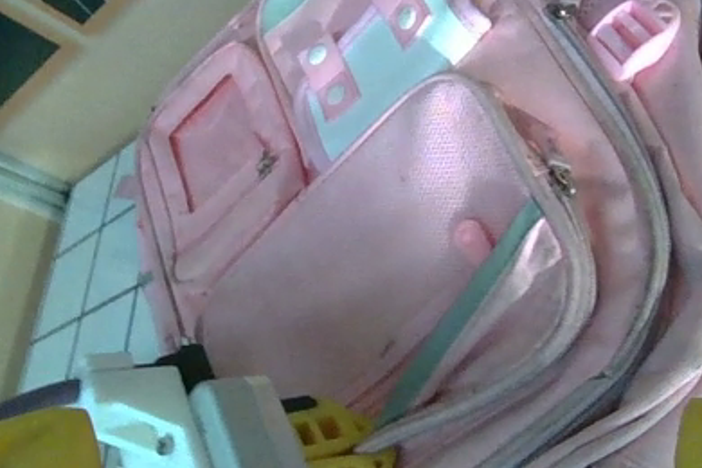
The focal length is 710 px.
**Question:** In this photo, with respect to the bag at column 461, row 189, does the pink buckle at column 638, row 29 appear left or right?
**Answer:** Right

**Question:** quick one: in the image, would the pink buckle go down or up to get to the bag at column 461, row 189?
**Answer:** Down

